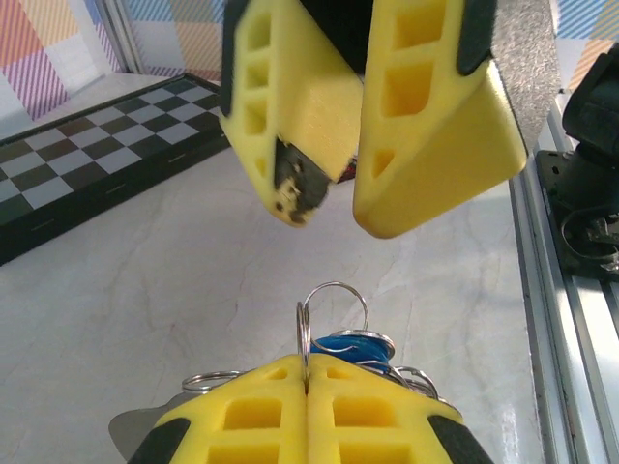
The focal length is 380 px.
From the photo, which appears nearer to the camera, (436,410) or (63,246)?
(436,410)

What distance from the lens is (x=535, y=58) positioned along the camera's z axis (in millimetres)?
75

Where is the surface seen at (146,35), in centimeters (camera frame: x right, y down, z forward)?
(-31.7, -39.9, 75.7)

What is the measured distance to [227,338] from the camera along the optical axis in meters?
0.307

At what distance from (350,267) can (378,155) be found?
0.284m

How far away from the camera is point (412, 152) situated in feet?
0.237

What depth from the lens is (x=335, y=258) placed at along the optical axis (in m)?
0.365

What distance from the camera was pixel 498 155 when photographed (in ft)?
0.248

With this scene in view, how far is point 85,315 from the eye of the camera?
0.328m

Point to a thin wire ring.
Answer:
(334, 283)

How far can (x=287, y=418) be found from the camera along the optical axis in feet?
0.211

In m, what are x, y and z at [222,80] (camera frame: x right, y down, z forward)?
(-0.025, -0.046, 0.115)

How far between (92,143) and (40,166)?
6.3 centimetres

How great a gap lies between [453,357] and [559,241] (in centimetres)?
17.1

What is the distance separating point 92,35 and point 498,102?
0.851 m

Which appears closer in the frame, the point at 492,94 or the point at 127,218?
the point at 492,94

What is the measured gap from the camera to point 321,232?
1.285 feet

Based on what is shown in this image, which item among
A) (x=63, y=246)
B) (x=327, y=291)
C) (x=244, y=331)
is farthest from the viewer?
(x=63, y=246)
